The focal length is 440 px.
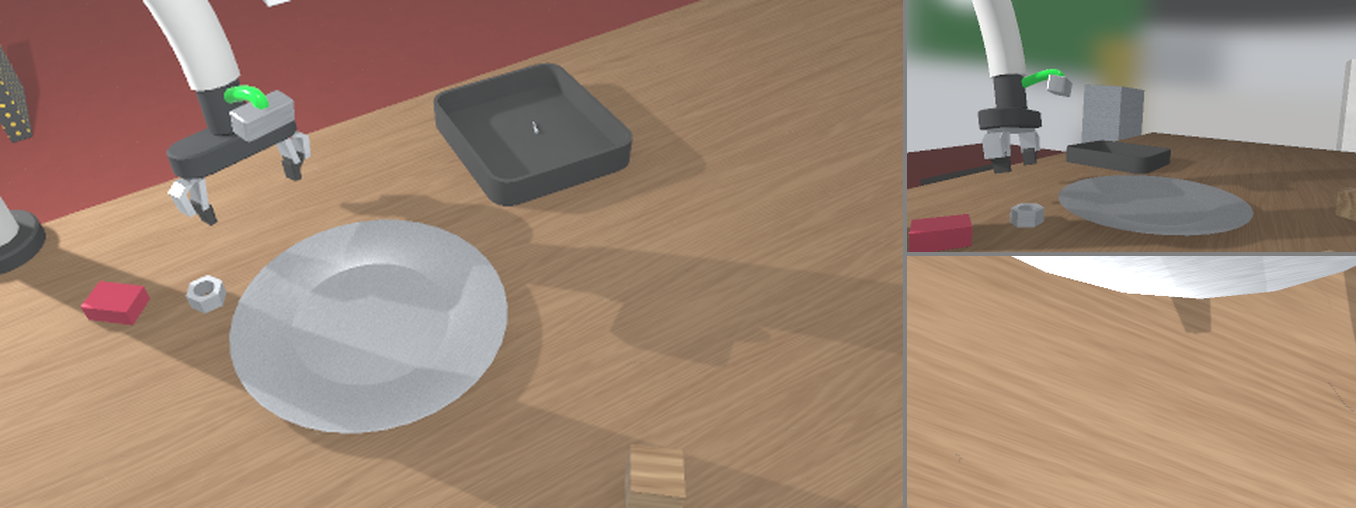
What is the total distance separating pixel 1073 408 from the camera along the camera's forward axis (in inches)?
5.73

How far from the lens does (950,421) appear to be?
14.2 centimetres

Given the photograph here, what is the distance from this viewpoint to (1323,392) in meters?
0.15

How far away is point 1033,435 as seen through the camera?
14.5cm

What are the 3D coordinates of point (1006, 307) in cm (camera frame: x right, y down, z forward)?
(-4.0, -2.4, 14.1)

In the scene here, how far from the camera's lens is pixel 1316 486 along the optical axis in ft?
0.51

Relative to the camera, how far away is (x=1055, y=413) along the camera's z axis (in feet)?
0.48

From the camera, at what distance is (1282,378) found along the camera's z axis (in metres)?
0.15

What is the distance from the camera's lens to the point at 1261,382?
152 mm

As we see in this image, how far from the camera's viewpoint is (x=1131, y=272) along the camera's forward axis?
0.427 feet
